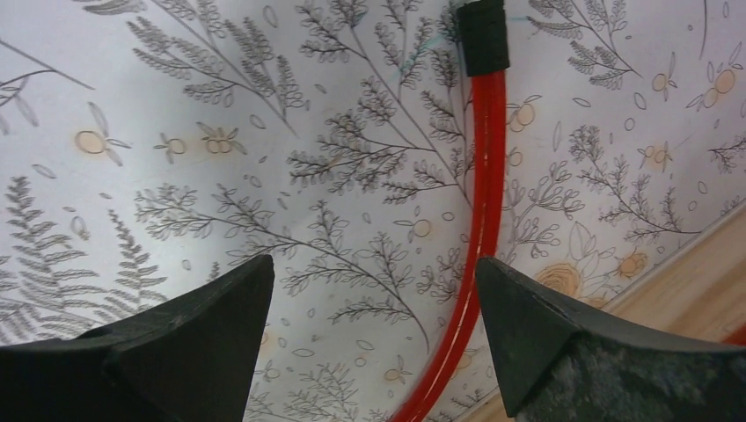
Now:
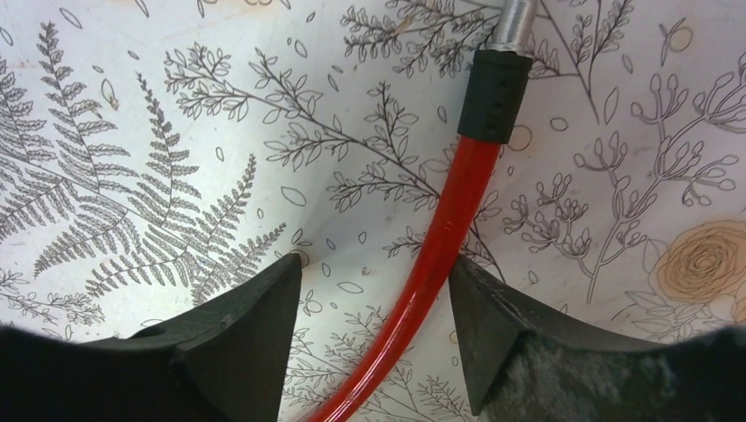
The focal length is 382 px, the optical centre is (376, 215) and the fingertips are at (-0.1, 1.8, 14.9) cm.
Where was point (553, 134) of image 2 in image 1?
[445, 223]
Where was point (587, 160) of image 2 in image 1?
[468, 237]
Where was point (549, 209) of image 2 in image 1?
[447, 273]
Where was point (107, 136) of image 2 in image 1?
[76, 262]
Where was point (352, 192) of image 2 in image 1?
[301, 280]
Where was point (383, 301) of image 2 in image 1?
[330, 358]
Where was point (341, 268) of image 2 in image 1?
[295, 339]
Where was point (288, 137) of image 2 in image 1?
[247, 246]
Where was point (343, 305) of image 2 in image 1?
[298, 368]
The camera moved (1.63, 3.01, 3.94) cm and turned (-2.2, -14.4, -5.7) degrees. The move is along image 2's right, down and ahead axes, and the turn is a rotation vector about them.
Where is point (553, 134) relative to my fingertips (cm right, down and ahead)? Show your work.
Match in image 1: (445, 223)
Lens distortion: small
Without the rotation = (445, 223) rotated by (2.2, 14.4, 5.7) degrees = (550, 221)
Parallax in y = 221 - 134 = 87 px
Pixels from centre = 221 - 215 = 6 px
Depth = (focal length · move down - pixels from centre · move ahead) / parallax = (382 · 3.01 - 6 · 3.94) / 87 = (1149.82 - 23.64) / 87 = 1126.18 / 87 = 12.9 cm
Right of the camera = (x - centre x) · depth / focal length = (553 - 376) · 12.9 / 382 = 6.0 cm
Down from the camera = (y - centre y) · depth / focal length = (134 - 215) · 12.9 / 382 = -2.7 cm
From the fingertips = (right, down, depth) - fingertips = (6.0, -2.7, 12.9) - (-0.1, 1.8, 14.9) = (6.1, -4.5, -2.0) cm
Between the fingers? no
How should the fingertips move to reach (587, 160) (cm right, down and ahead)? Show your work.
Match in image 1: (468, 237)
Lens distortion: small
Without the rotation = (468, 237) rotated by (2.2, 14.4, 5.7) degrees = (576, 239)
Parallax in y = 239 - 160 = 79 px
Pixels from centre = 239 - 215 = 24 px
Depth = (focal length · move down - pixels from centre · move ahead) / parallax = (382 · 3.01 - 24 · 3.94) / 79 = (1149.82 - 94.56) / 79 = 1055.26 / 79 = 13.4 cm
Right of the camera = (x - centre x) · depth / focal length = (587 - 376) · 13.4 / 382 = 7.4 cm
Down from the camera = (y - centre y) · depth / focal length = (160 - 215) · 13.4 / 382 = -1.9 cm
From the fingertips = (right, down, depth) - fingertips = (7.4, -1.9, 13.4) - (-0.1, 1.8, 14.9) = (7.5, -3.7, -1.5) cm
Between the fingers? no
